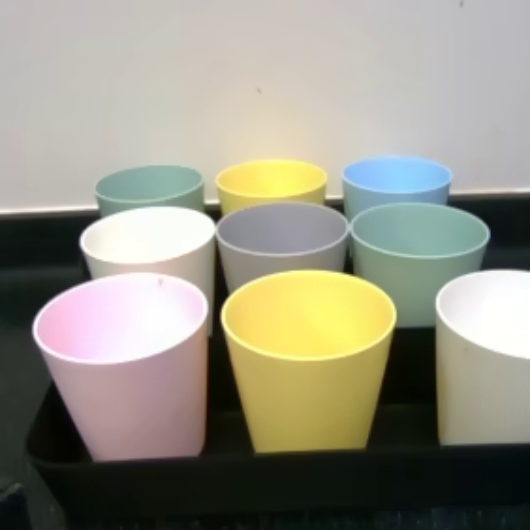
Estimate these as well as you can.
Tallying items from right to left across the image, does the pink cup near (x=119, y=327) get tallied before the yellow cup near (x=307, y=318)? no
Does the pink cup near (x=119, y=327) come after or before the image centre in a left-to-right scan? before
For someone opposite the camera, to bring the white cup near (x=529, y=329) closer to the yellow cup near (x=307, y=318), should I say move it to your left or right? right
